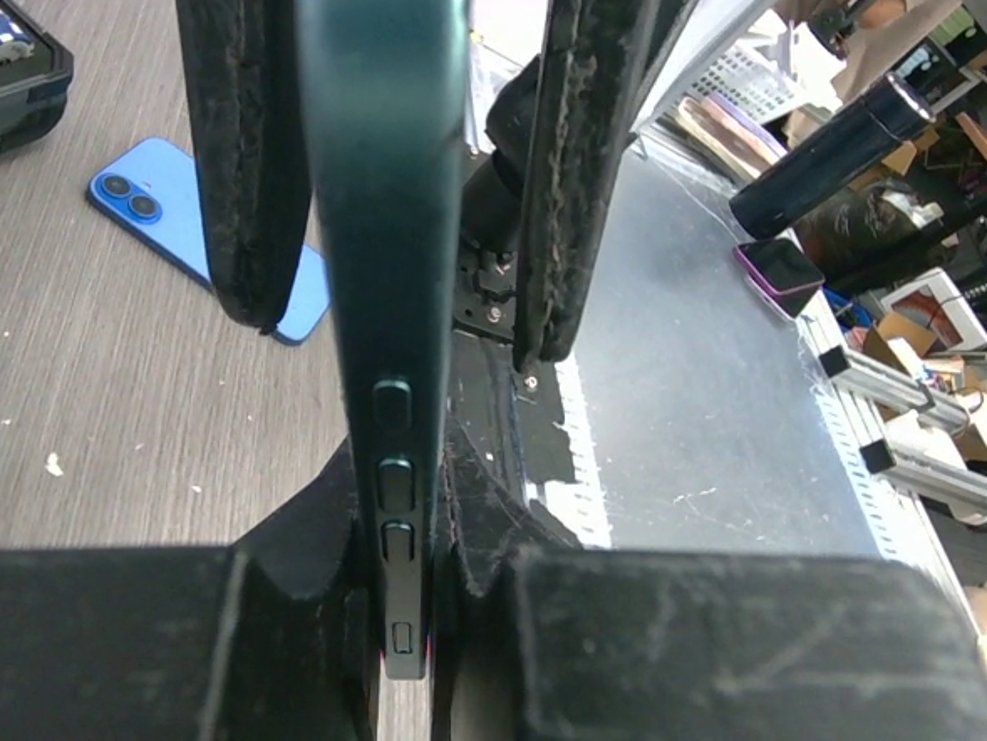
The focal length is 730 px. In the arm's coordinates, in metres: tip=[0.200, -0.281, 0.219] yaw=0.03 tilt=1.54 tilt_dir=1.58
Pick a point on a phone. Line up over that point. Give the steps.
Phone: pixel (374, 188)
Where the gripper would land: (158, 667)
Offset right in the image ≈ -0.046 m, after correcting for the viewing angle (in raw pixels, the point is right of the landing spot)
Offset up in the image ≈ -0.039 m, after correcting for the viewing angle (in raw pixels, the point is above the landing spot)
Image right, in the arm's axes = (cos(yaw), sin(yaw)) = (cos(0.03), sin(0.03)) = (1.000, 0.030)
Image up, in the arm's axes = (-sin(yaw), cos(yaw)) = (-0.030, 1.000)
Move = offset right * image right + offset up * image up = -0.046 * (1.000, 0.030) + (-0.039) * (-0.030, 1.000) = (-0.045, -0.040) m
New position = tip + move = (0.200, -0.281) + (-0.045, -0.040) = (0.155, -0.321) m
Distance to move = sqrt((-0.045)^2 + (-0.040)^2) = 0.060 m
Lined up before the move (within 0.02 m)? 0.060 >= 0.02, so no
